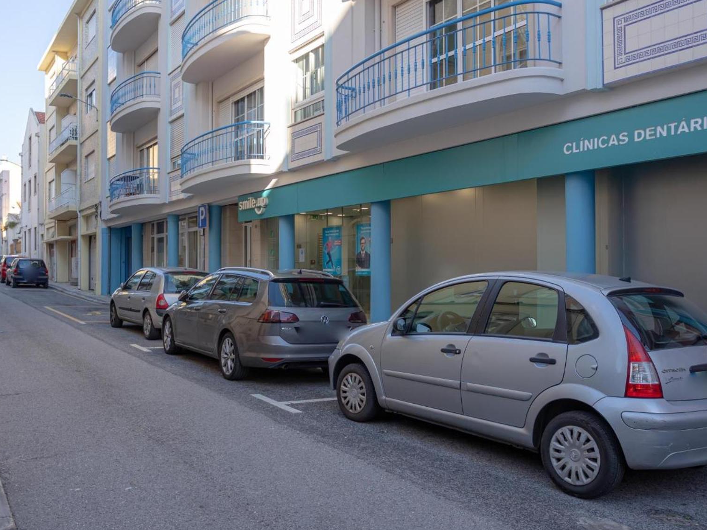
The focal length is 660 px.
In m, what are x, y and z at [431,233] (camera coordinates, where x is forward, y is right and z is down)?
(12.39, 1.45, -0.58)

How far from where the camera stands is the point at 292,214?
15.6 m

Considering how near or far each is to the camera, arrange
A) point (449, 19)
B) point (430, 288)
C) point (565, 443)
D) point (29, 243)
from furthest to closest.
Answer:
point (29, 243), point (449, 19), point (430, 288), point (565, 443)

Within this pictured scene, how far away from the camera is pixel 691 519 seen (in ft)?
14.8

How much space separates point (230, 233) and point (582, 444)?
1657 centimetres

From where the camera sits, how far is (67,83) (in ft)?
117

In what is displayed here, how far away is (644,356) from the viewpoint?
4653 millimetres

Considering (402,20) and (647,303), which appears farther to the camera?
(402,20)

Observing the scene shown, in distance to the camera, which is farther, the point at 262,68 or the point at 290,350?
the point at 262,68

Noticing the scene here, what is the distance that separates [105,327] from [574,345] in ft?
44.2

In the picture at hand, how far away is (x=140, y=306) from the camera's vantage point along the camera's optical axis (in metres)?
14.4

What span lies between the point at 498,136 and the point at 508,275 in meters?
4.59

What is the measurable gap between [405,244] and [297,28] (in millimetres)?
5977

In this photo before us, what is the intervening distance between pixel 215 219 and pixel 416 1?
980 centimetres

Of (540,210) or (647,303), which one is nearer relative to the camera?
(647,303)

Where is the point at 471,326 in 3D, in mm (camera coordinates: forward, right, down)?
(5789, 1022, 537)

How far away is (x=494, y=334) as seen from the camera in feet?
18.2

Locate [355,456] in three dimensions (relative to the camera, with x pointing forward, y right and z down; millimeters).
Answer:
(5723, 14, 1668)

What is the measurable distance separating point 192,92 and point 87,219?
15326mm

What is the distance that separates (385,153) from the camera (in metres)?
12.4

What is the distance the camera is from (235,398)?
319 inches

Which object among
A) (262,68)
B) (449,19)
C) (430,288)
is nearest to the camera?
(430,288)

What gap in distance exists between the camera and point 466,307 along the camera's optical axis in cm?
596
